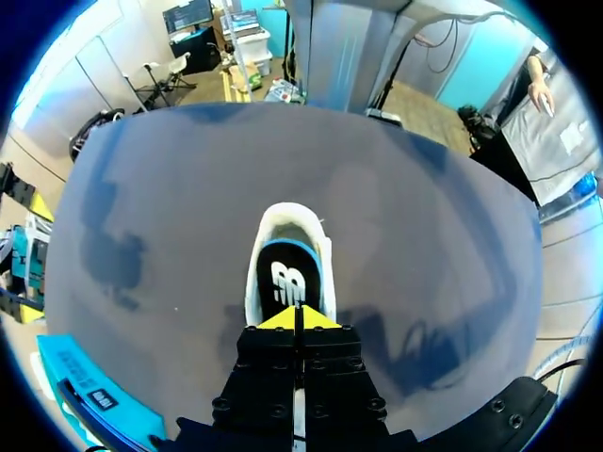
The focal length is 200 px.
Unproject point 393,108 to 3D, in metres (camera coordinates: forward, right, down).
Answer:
(1.380, 0.823, -1.075)

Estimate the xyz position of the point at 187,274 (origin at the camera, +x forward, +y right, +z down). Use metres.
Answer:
(0.247, -0.159, 0.063)

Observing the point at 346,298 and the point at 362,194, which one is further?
the point at 362,194

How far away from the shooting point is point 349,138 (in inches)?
12.37

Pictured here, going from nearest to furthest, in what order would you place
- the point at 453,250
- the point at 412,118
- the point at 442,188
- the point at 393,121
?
the point at 453,250, the point at 442,188, the point at 393,121, the point at 412,118

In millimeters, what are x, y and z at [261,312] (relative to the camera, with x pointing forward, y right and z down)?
(164, -34, 73)

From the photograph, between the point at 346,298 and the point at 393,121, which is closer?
the point at 346,298

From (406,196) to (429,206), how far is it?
0.048 metres

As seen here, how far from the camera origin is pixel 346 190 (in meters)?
0.286

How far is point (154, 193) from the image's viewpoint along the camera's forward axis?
28.1 centimetres

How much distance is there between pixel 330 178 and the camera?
291 millimetres

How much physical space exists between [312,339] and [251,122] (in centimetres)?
35.8

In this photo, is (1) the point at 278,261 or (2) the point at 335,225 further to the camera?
(2) the point at 335,225

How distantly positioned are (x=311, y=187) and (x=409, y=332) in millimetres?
260

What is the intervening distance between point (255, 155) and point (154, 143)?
252 mm

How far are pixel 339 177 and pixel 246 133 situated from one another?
0.594ft

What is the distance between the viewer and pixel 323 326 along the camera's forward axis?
0.089 m

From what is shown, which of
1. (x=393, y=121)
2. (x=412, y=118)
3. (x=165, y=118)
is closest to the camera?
(x=165, y=118)

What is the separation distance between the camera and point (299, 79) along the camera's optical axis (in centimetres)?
62.9

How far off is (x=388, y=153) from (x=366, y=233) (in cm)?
15.7

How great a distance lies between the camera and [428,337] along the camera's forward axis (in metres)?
0.225

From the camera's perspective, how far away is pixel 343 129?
0.320 metres

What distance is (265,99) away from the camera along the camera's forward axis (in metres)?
0.932
